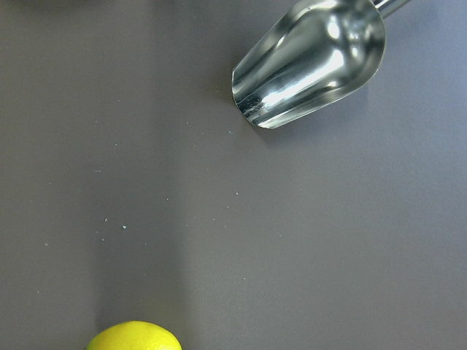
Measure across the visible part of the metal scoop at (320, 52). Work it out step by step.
Physical span ≈ 9.7 cm
Edges: (283, 15), (357, 89)
Apparent span = √((357 - 283)² + (89 - 15)²) = 105 px
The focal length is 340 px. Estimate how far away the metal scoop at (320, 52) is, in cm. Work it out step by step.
Depth = focal length · physical span / apparent span = 340 · 9.7 / 105 = 31.4 cm
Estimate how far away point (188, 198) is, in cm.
34.3
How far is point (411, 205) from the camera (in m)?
0.35
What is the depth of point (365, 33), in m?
0.31
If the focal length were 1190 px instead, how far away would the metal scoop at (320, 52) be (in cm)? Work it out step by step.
Depth = focal length · physical span / apparent span = 1190 · 9.7 / 105 = 109.9 cm
